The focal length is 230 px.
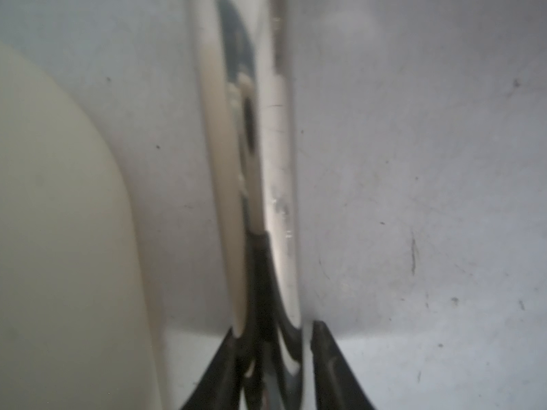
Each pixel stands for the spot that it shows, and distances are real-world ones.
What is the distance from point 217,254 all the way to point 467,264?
3.77 inches

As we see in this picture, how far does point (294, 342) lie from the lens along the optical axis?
0.292 feet

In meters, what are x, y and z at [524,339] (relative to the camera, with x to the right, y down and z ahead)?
(0.108, 0.054, 0.096)

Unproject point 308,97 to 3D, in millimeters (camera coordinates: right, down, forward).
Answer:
(11, -31, 72)

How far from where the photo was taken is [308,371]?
9.9 centimetres

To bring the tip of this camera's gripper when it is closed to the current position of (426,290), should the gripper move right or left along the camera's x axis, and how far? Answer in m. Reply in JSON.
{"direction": "right", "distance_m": 0.058}

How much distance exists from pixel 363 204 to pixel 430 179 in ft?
0.078

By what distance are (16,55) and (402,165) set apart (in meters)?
0.123

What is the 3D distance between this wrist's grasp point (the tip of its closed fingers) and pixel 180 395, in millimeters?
54

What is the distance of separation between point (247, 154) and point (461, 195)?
76 mm

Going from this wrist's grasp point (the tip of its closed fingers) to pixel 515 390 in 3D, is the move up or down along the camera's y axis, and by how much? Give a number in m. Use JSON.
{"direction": "down", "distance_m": 0.029}

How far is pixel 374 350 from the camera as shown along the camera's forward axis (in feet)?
0.321

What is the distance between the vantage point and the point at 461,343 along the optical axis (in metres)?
0.097

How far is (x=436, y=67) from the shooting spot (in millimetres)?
69

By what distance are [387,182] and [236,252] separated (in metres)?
0.057

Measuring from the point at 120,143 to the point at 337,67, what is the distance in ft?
0.237

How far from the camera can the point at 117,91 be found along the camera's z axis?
7.2 cm

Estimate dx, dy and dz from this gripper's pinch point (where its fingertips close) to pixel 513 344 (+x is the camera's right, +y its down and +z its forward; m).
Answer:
(0.101, 0.006, 0.002)

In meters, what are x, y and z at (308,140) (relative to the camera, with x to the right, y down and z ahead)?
(0.012, -0.020, 0.075)

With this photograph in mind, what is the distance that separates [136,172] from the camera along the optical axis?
7.8cm

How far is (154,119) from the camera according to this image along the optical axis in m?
0.074

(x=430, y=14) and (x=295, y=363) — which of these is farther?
(x=295, y=363)

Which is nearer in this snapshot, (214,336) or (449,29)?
(449,29)

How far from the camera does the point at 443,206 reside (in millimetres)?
81

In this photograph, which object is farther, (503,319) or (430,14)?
(503,319)
